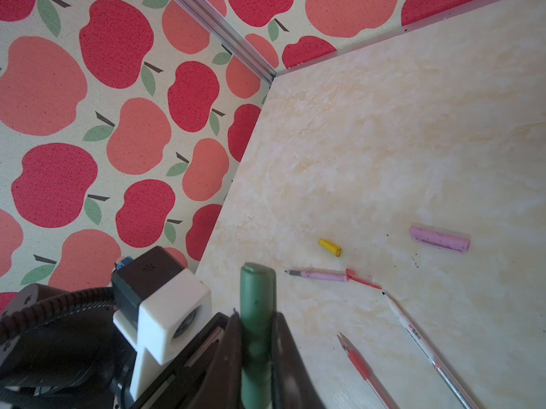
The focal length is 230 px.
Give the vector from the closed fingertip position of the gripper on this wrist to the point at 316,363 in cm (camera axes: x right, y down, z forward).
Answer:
(7.1, 17.3, 25.8)

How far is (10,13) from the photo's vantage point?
38.8 cm

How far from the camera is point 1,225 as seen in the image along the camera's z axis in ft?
1.451

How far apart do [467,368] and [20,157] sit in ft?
2.586

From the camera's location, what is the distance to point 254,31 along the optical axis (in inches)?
24.23

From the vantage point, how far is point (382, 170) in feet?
1.224

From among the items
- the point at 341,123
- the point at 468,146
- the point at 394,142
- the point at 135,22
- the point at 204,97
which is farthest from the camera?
the point at 204,97

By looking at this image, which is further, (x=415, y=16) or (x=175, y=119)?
(x=175, y=119)

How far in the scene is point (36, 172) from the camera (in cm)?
45.8

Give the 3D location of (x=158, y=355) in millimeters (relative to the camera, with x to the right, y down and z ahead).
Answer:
(-57, 69, 111)

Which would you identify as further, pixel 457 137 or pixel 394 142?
pixel 394 142

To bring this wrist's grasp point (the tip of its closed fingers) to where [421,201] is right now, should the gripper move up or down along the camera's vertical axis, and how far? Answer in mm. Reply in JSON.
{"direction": "up", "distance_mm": 50}

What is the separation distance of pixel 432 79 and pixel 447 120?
0.255 feet

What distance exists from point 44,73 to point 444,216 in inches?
29.71

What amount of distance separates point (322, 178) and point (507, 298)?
0.280 metres

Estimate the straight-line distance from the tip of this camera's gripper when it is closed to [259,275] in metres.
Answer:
0.024

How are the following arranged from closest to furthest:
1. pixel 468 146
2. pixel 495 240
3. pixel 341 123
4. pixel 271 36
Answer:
1. pixel 495 240
2. pixel 468 146
3. pixel 341 123
4. pixel 271 36

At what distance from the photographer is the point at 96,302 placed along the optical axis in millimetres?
122

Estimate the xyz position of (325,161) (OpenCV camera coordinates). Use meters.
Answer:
(0.101, -0.081, 0.459)

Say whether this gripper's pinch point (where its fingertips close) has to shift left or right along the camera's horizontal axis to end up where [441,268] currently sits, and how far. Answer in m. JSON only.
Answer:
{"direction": "right", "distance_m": 0.204}

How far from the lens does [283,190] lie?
0.521 meters

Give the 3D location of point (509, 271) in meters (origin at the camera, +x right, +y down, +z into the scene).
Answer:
(0.233, 0.062, 0.249)

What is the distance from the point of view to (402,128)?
370 millimetres

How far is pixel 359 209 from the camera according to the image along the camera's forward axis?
380 mm

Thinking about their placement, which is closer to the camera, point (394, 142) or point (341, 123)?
point (394, 142)

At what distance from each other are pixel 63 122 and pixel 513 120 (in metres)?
0.772

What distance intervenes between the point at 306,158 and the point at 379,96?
16.6 centimetres
